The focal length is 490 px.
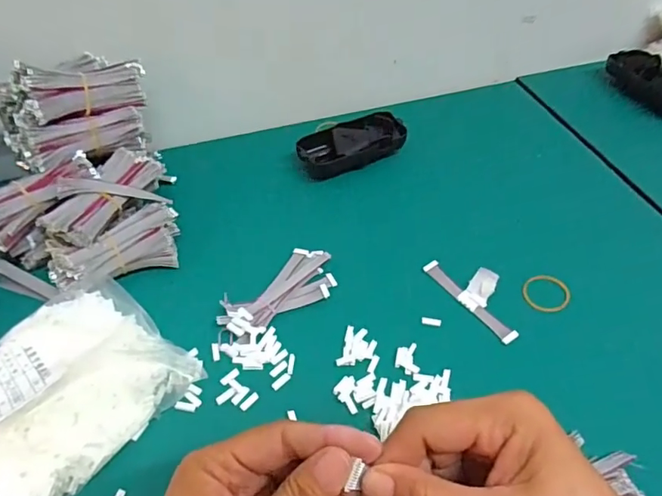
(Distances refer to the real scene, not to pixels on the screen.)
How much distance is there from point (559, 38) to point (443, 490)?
567 mm

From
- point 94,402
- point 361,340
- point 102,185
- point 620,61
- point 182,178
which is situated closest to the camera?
point 94,402

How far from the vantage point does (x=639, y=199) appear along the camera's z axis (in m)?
0.459

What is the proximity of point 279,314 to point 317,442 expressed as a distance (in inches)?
6.67

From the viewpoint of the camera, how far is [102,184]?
399 mm

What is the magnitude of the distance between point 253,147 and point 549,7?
37.9 centimetres

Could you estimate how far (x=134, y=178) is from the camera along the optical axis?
0.414 metres

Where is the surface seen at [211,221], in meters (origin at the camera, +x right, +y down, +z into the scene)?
(-0.112, -0.024, 0.460)

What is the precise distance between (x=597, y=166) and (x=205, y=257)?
1.288ft

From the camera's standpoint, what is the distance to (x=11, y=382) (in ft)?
1.011

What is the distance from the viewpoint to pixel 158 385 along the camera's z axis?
336 mm

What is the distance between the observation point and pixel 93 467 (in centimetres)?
29.9

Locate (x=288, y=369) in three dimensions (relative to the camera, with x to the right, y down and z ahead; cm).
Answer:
(-3.0, 8.6, 34.8)

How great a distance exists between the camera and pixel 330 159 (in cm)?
49.5

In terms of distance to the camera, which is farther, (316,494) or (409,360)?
(409,360)

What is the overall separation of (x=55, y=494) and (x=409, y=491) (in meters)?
0.218

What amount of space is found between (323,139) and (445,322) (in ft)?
0.748

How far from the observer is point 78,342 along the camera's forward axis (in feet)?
1.117

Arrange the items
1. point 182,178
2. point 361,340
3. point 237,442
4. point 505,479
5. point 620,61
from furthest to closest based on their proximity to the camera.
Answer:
point 620,61
point 182,178
point 361,340
point 237,442
point 505,479

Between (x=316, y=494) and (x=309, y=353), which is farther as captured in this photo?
(x=309, y=353)

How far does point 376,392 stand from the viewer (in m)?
0.332

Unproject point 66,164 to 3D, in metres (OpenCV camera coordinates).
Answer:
(-0.214, -0.068, 0.398)

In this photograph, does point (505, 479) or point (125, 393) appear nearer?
point (505, 479)
